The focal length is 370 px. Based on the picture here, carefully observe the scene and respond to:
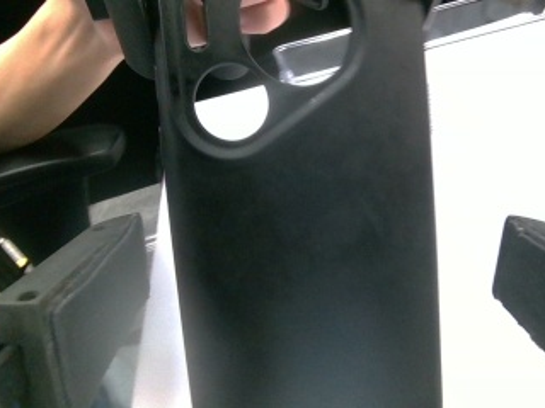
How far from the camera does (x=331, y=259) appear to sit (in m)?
0.084

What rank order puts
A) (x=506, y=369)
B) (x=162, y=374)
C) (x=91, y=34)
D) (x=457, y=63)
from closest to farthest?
1. (x=506, y=369)
2. (x=162, y=374)
3. (x=91, y=34)
4. (x=457, y=63)

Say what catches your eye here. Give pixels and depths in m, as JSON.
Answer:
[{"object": "case", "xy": [309, 247], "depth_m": 0.083}]

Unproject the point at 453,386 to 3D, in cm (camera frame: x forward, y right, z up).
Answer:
(14.8, 7.4, -7.5)

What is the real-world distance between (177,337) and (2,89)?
270 mm

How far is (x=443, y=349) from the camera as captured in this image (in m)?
0.161

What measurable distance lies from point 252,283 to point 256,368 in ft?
0.068

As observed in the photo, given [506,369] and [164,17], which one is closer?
[164,17]

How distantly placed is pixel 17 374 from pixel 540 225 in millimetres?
123

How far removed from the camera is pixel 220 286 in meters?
0.082

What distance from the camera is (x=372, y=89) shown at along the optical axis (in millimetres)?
82

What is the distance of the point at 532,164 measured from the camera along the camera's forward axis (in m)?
0.244

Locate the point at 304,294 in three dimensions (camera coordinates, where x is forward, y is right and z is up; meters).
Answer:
(0.084, 0.007, -0.021)

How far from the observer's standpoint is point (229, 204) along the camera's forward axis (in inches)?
3.13

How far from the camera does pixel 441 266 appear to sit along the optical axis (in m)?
0.196

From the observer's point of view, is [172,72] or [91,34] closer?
[172,72]

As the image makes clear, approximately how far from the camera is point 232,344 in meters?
0.085

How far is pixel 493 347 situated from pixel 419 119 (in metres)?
0.124
